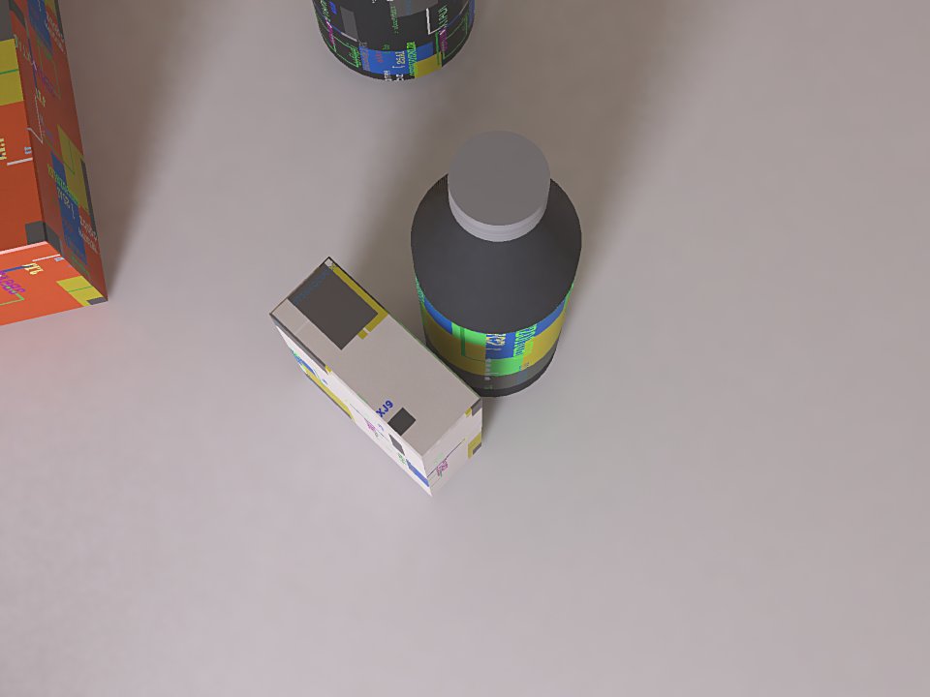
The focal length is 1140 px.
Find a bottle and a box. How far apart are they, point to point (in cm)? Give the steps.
Bottle: pixel (495, 263), depth ~ 35.4 cm
Box: pixel (381, 376), depth ~ 39.2 cm
Gap in the image plane ~ 5.2 cm
Depth gap = 39.2 - 35.4 = 3.8 cm
Total distance = sqrt(gap in the image plane**2 + depth gap**2) = sqrt(5.2**2 + 3.8**2) = 6.4 cm
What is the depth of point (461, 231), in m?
0.350
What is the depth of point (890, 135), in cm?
51.5
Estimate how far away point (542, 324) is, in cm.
39.7
